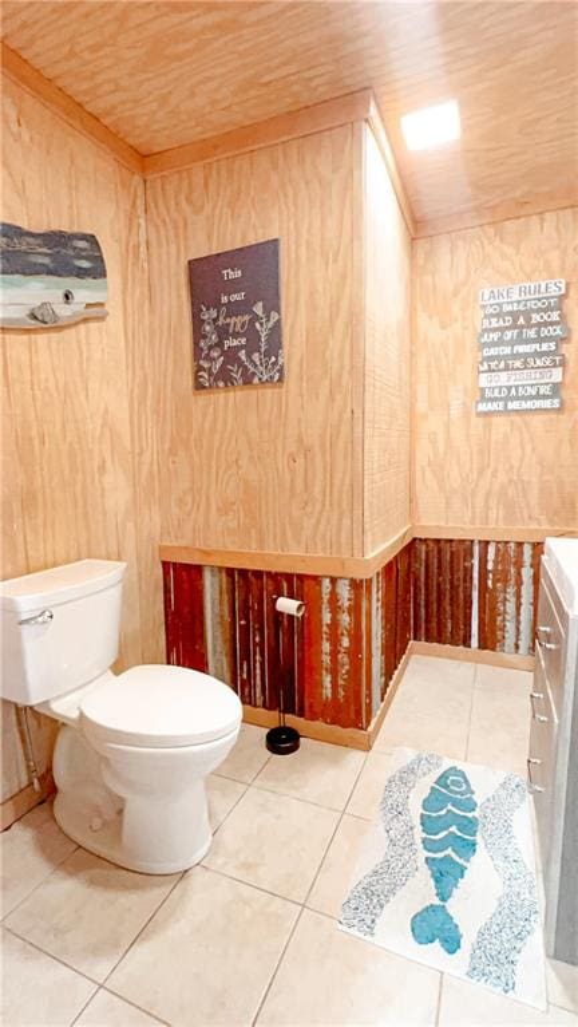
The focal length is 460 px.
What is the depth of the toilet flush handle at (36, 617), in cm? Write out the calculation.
Opposite edges: (19, 625), (53, 611)
True size ~ 10.2 cm
Size in pixels = sqrt((53 - 19)**2 + (625 - 611)**2) = 37 px
Depth = focal length * true size / size in pixels = 460 * 10.2 / 37 = 126.8 cm
